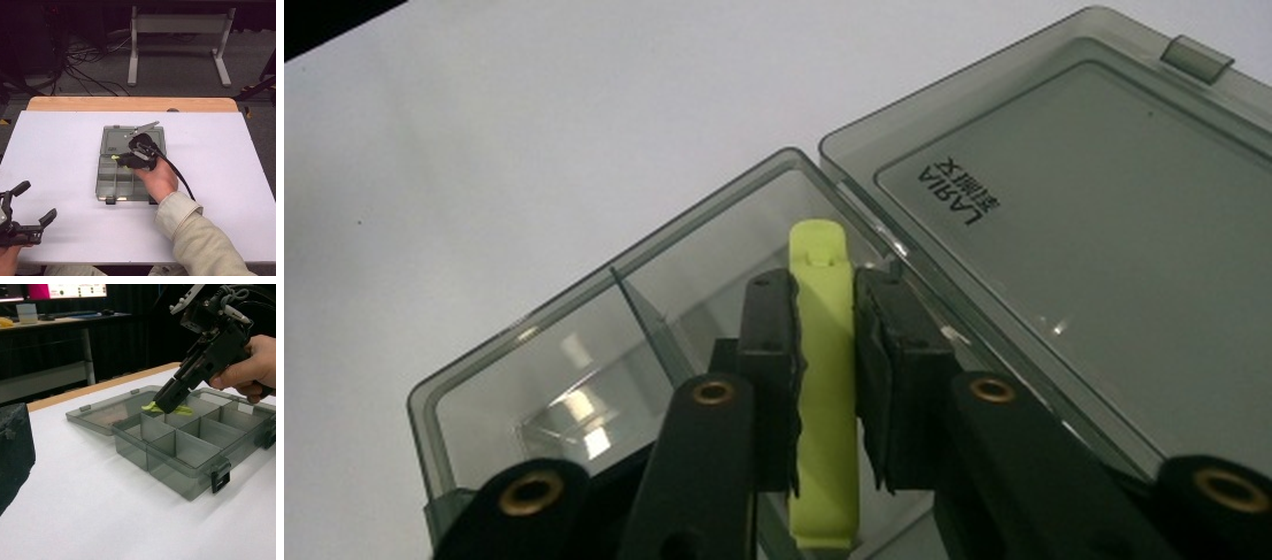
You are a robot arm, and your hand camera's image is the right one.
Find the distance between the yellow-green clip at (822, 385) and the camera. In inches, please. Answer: Depth: 3.4 inches.
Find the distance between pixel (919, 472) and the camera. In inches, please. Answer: Depth: 2.9 inches.
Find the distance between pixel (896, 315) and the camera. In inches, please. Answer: Depth: 3.2 inches.
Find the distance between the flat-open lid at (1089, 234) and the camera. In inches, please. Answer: Depth: 6.3 inches.
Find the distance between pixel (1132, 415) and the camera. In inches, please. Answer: Depth: 5.3 inches.
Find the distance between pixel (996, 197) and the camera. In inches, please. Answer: Depth: 6.5 inches.
